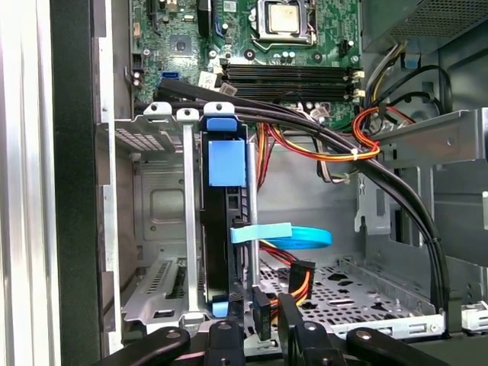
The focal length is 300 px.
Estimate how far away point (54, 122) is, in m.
0.146
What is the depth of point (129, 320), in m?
0.165
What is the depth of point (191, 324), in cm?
16.9
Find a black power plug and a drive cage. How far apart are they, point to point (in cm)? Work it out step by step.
Black power plug: pixel (261, 309), depth ~ 15.6 cm
Drive cage: pixel (191, 229), depth ~ 17.4 cm
Difference in the image plane ~ 5.5 cm
Depth difference = 17.4 - 15.6 = 1.8 cm
Straight-line distance = sqrt(difference in the image plane**2 + depth difference**2) = sqrt(5.5**2 + 1.8**2) = 5.8 cm
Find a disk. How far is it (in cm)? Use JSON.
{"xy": [226, 229], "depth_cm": 17.8}
